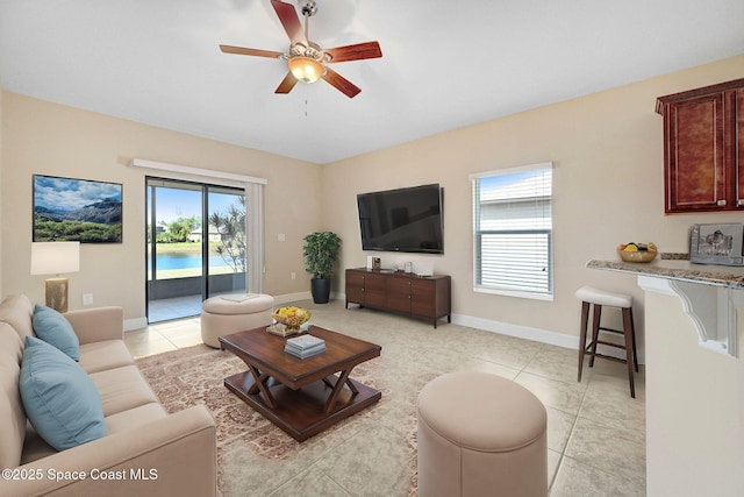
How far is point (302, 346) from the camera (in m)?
2.04
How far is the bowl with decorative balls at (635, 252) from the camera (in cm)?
126.8
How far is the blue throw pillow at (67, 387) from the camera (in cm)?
100.6
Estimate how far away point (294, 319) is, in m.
2.40
